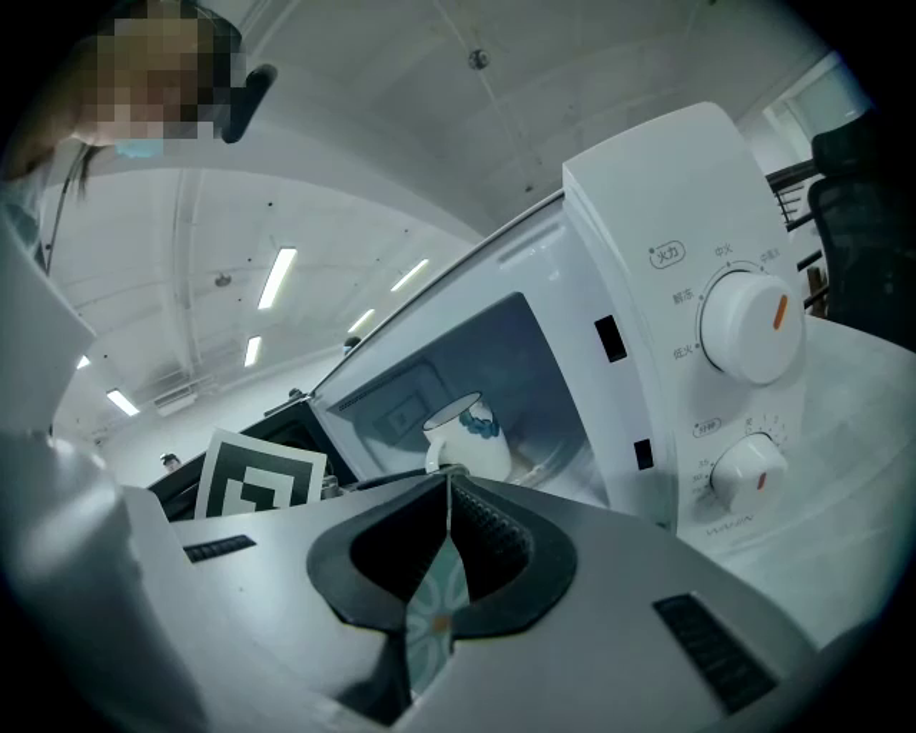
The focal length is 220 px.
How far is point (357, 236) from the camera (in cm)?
308.9
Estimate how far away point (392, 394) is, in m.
0.391
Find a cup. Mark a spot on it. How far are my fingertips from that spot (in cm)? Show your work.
Where the fingertips would meet: at (442, 470), depth ≈ 10.7 cm
Cup: at (467, 437), depth ≈ 19.8 cm
Ahead = object depth - fingertip depth = 19.8 - 10.7 = 9.1 cm
Right of the fingertips ≈ 1.7 cm
Down from the fingertips ≈ 1.2 cm
Distance = √(ahead² + right² + down²) = √(9.1² + 1.7² + 1.2²) = 9.3 cm
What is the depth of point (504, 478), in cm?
21.0
